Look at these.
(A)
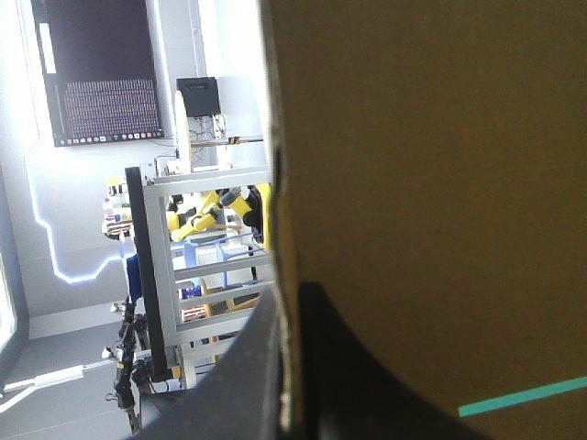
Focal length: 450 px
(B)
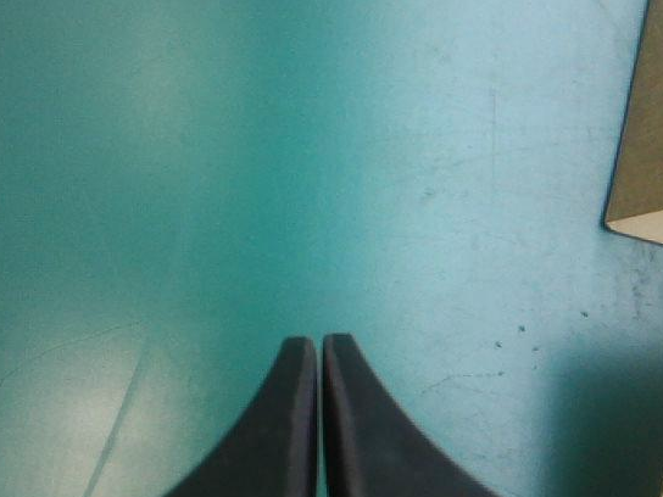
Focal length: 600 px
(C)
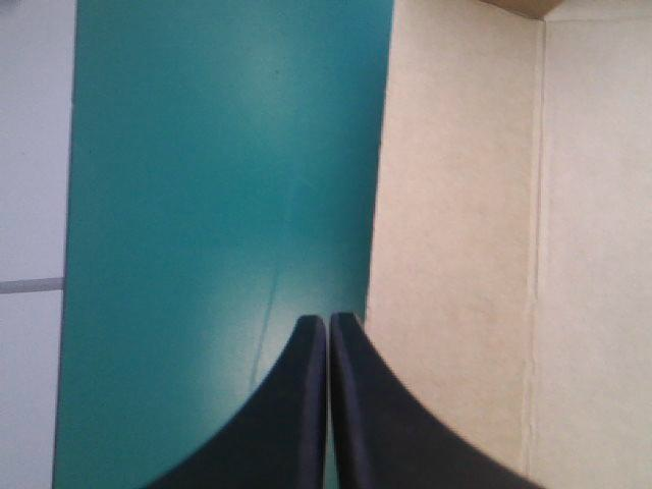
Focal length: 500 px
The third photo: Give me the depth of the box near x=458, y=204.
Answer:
Around 28 cm.
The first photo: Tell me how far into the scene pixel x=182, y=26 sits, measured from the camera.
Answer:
Around 538 cm.
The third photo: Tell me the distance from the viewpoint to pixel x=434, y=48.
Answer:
Around 28 cm.
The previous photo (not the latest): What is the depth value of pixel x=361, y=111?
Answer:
Around 32 cm.
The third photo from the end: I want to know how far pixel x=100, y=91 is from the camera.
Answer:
Around 516 cm.
